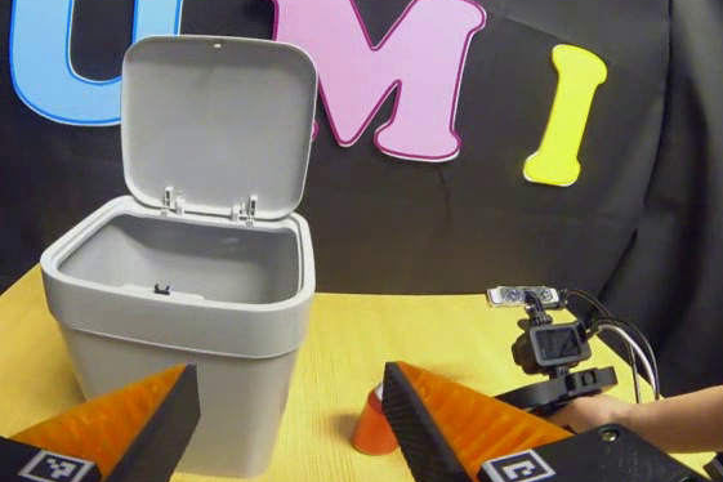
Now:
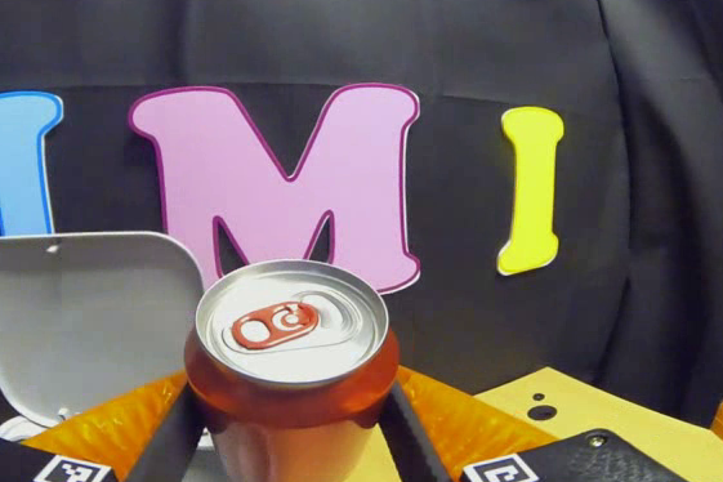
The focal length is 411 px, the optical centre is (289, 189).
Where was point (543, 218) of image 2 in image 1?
[571, 144]
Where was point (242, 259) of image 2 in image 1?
[323, 102]
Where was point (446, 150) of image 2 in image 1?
[501, 60]
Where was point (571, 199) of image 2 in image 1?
[600, 137]
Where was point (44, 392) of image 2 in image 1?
[163, 165]
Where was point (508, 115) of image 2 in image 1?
[558, 48]
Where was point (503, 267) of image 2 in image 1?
[527, 172]
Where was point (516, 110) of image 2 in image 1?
[566, 46]
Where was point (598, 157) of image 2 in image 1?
[634, 113]
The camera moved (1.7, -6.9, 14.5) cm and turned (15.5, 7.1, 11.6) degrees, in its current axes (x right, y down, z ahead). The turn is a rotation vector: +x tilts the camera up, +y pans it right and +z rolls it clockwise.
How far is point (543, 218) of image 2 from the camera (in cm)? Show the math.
In image 1: (571, 144)
Lens distortion: too large to triangulate
Depth by eye ≈ 60.1 cm
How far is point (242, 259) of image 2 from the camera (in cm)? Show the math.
In image 1: (323, 102)
Lens distortion: too large to triangulate
Depth by eye ≈ 48.2 cm
